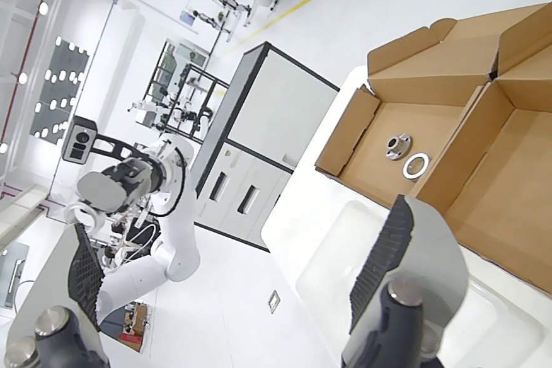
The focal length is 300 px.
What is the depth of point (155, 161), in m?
0.506
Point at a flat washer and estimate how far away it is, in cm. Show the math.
Pixel: (416, 164)
Edges: (406, 178), (425, 153)
Span in the image = √((425 − 406)² + (178 − 153)²) = 31 px
Real span ≈ 5.4 cm
Depth = focal length × real span / span in the image = 300 × 5.4 / 31 = 52.3 cm
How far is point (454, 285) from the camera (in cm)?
7.5
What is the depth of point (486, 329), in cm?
34.4
